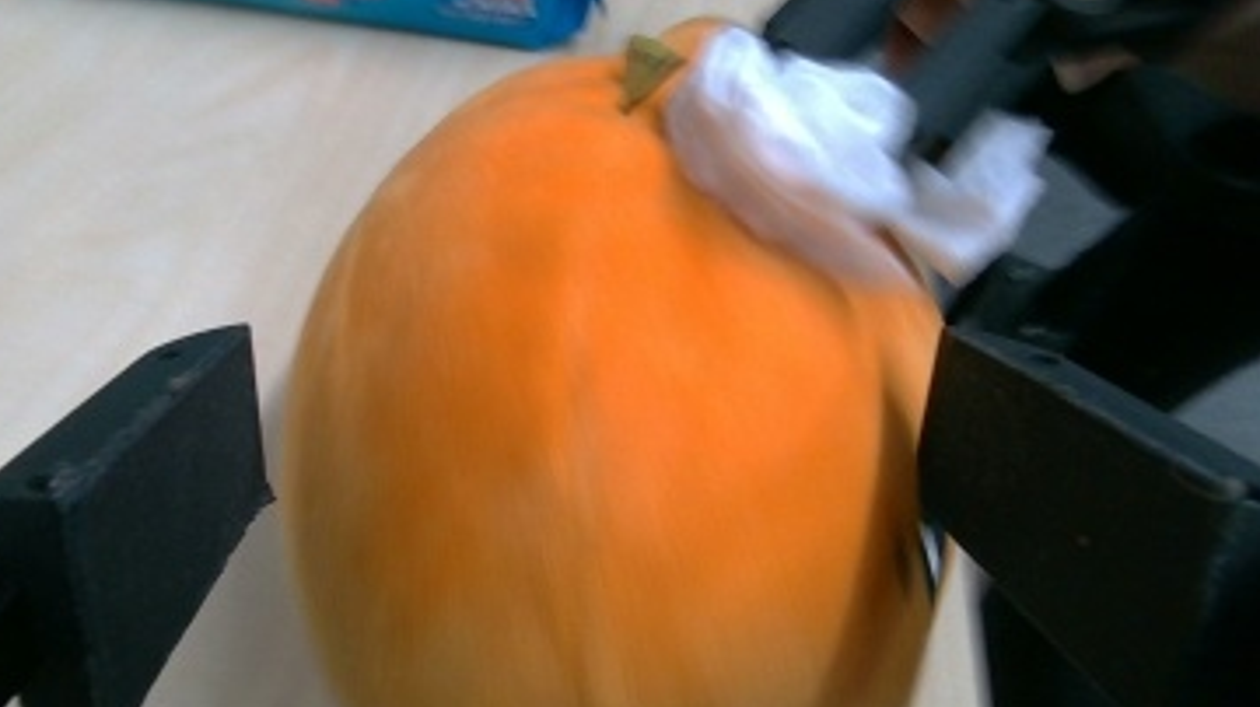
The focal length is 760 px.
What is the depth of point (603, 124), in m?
0.117
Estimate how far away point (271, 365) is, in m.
0.192
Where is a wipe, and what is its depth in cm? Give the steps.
Location: (785, 124)
Edge pixels: (817, 262), (878, 75)
Size in the image = √((878 - 817)² + (262 - 75)²) = 197 px
Actual size ≈ 2.6 cm
Depth = focal length · actual size / size in the image = 760 · 2.6 / 197 = 10.0 cm
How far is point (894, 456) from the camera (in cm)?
9.1
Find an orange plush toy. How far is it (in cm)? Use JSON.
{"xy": [607, 400], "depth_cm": 9.1}
